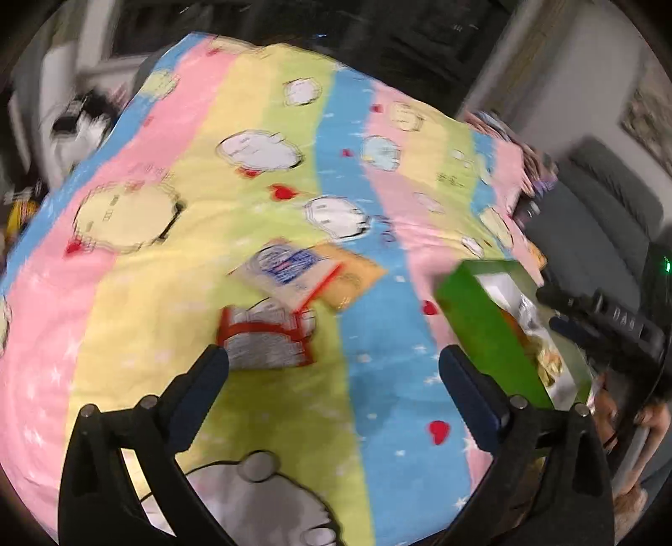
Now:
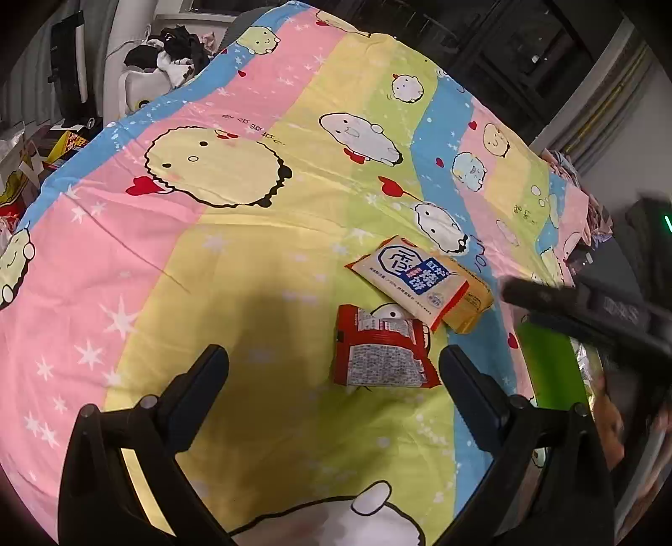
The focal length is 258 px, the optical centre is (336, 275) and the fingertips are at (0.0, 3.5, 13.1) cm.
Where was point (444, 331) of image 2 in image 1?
[329, 313]
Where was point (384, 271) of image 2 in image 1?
[256, 271]
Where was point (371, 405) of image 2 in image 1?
[250, 385]
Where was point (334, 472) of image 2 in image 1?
[221, 442]
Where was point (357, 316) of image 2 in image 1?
[230, 314]
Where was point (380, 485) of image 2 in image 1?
[264, 454]
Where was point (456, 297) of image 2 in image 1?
[328, 279]
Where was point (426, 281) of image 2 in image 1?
[295, 271]
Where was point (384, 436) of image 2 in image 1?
[265, 411]
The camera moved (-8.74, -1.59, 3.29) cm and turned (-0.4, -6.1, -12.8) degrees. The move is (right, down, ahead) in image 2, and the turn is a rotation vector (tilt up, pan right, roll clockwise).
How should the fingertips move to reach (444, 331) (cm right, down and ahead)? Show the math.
Match in image 1: (329, 313)
Lens distortion: too large to triangulate
Depth by eye ≈ 22.9 cm
Right of the camera ≈ 10.4 cm
Down from the camera ≈ 5.4 cm
From the fingertips = (right, down, depth) - fingertips = (10.4, 5.4, 22.9) - (0.0, 3.5, 13.1) = (10.4, 1.9, 9.8) cm
Is that point where the fingertips would close? no
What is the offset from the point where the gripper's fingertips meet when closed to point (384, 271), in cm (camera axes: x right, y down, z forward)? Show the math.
Match in image 1: (256, 271)
Lens distortion: small
Without the rotation = (256, 271) rotated by (0.4, 6.1, 12.8) degrees = (288, 255)
Disparity in x = 288 - 384 = -96 px
Pixels from centre = 288 - 336 = -48 px
Depth = (focal length · move right - pixels from centre · move ahead) / disparity = (258 · (-8.74) - (-48) · 3.29) / (-96) = (-2254.92 - (-157.92)) / (-96) = -2097 / (-96) = 21.8 cm
Right of the camera = (x - centre x) · depth / focal length = (384 - 336) · 21.8 / 258 = 4.1 cm
Down from the camera = (y - centre y) · depth / focal length = (271 - 275) · 21.8 / 258 = -0.3 cm
From the fingertips = (right, down, depth) - fingertips = (4.1, -0.3, 21.8) - (0.0, 3.5, 13.1) = (4.1, -3.8, 8.7) cm
Is that point where the fingertips would close? no
